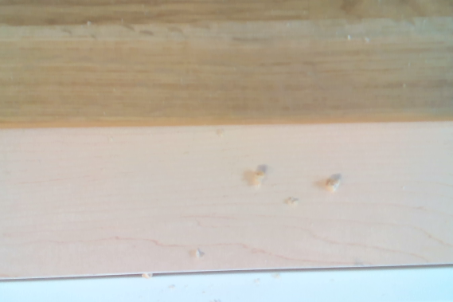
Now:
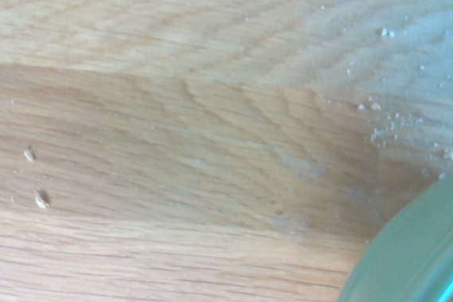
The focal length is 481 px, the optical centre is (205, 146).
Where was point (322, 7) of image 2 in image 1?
out of view
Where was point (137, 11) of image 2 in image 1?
out of view
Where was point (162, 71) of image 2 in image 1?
out of view
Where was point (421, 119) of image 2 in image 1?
out of view
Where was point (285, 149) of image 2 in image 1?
out of view
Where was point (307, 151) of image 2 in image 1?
out of view
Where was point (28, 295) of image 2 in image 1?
out of view
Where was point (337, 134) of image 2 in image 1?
out of view
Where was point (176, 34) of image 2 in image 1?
out of view
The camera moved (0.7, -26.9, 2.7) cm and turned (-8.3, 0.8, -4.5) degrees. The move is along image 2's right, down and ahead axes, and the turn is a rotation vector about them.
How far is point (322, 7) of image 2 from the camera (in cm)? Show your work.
In image 1: out of view, so can't triangulate
Estimated depth ~ 15.2 cm
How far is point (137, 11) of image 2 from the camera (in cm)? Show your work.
In image 1: out of view, so can't triangulate
Estimated depth ~ 15.3 cm
